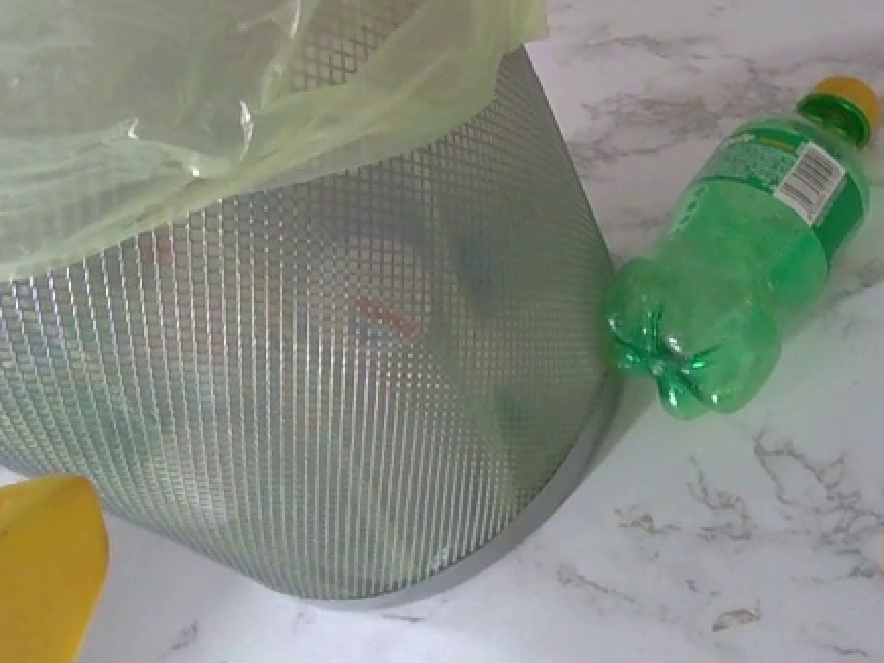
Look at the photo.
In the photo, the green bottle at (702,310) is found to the right of the gripper.
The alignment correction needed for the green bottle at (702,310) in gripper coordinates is 6.6 cm right and 6.5 cm down.
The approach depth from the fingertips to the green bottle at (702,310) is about 15.5 cm.
